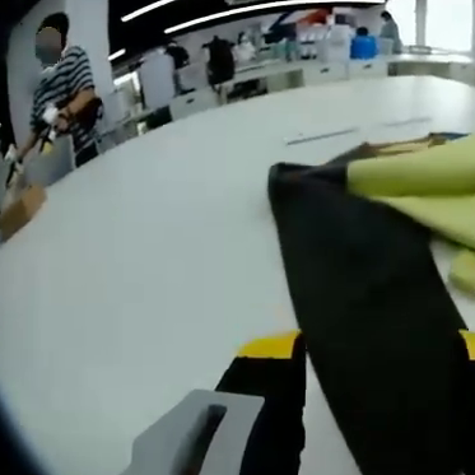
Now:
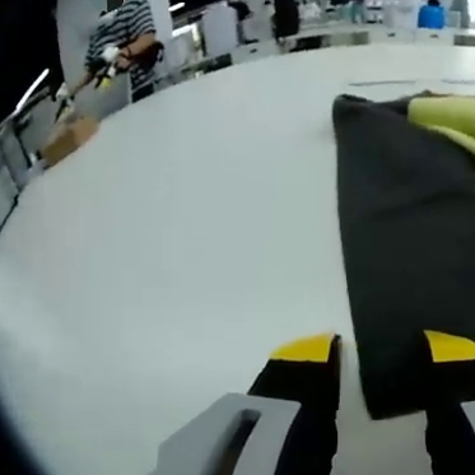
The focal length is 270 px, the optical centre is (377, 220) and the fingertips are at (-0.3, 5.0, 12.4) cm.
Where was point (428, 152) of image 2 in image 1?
[374, 229]
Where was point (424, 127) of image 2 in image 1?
[366, 199]
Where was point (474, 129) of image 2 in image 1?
[419, 189]
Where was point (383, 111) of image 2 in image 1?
[321, 183]
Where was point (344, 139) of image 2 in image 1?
[284, 224]
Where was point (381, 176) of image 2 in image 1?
[328, 268]
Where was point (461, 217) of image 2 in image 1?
[420, 306]
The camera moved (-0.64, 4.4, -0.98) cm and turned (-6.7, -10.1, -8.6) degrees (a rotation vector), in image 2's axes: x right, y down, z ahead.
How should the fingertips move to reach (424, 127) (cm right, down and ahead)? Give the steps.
Match in image 1: (366, 199)
Lens distortion: too large to triangulate
Estimated depth ≈ 25.8 cm
Right of the camera ≈ 4.7 cm
Down from the camera ≈ -9.4 cm
From the fingertips = (right, down, depth) - fingertips = (4.7, -9.4, 25.8) - (-0.3, 5.0, 12.4) = (5.0, -14.4, 13.4) cm
Would closing now pinch that exact spot? no
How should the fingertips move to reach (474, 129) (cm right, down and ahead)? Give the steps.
Match in image 1: (419, 189)
Lens distortion: too large to triangulate
Estimated depth ≈ 26.5 cm
Right of the camera ≈ 10.3 cm
Down from the camera ≈ -9.8 cm
From the fingertips = (right, down, depth) - fingertips = (10.3, -9.8, 26.5) - (-0.3, 5.0, 12.4) = (10.6, -14.8, 14.1) cm
Would closing now pinch that exact spot? no
